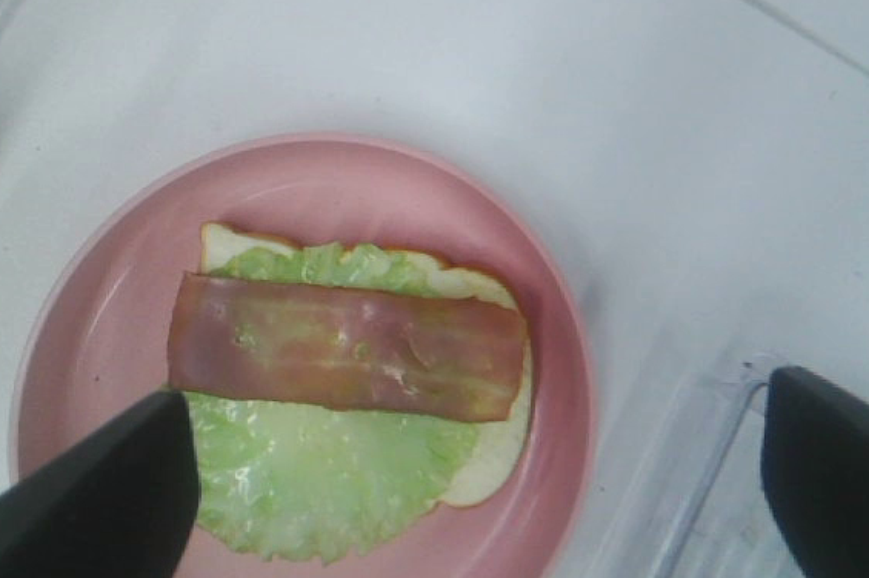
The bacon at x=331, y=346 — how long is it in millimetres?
Approximately 127 mm

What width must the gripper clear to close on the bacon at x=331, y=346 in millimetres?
Approximately 43 mm

